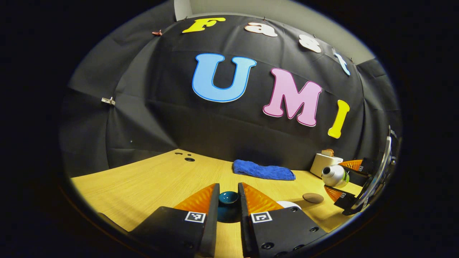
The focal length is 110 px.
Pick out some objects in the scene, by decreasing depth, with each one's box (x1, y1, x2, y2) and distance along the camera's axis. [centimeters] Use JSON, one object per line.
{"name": "blue letter U", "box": [192, 53, 256, 102], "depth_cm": 55.2}
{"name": "pink letter M", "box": [263, 68, 322, 127], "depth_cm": 54.2}
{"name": "blue towel", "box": [233, 159, 296, 181], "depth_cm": 53.1}

